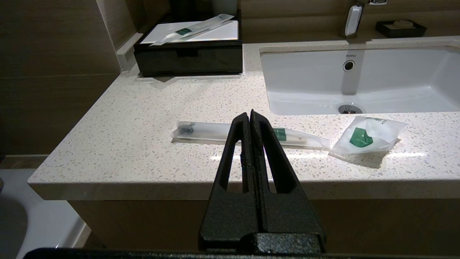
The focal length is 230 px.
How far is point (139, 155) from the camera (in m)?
0.314
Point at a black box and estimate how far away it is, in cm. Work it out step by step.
Pixel: (211, 57)
Edges: (134, 47), (241, 41)
Size in pixels = sqrt((241 - 134)**2 + (47 - 41)**2) = 107 px
Actual size ~ 21.0 cm
Distance from the camera = focal length * actual size / size in pixels = 230 * 21.0 / 107 = 45.1 cm
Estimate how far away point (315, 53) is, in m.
0.602
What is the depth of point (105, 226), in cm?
37.5
